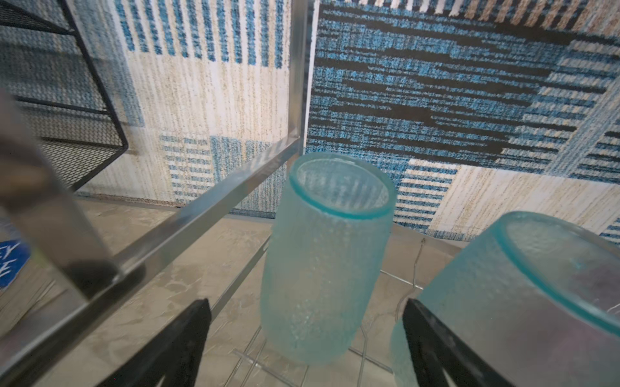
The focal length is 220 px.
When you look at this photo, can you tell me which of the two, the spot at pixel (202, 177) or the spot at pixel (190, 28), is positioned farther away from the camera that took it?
spot at pixel (202, 177)

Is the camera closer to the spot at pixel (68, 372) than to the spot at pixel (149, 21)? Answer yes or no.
yes

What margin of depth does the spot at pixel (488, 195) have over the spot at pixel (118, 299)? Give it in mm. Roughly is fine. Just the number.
236

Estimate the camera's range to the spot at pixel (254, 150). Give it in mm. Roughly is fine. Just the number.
300

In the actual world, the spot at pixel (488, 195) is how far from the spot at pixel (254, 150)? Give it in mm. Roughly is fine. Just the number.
340

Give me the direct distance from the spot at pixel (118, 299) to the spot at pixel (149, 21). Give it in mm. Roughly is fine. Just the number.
269

